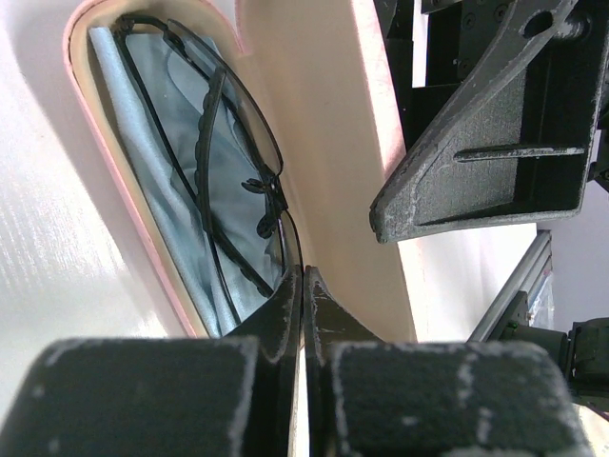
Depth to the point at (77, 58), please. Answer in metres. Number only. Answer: 0.122
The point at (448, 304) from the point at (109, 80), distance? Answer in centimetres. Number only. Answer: 32.9
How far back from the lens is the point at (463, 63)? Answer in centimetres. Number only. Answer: 17.2
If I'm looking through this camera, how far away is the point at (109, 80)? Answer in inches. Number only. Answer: 5.1
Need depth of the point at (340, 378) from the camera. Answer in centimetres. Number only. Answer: 3.3
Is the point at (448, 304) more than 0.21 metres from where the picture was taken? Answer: yes
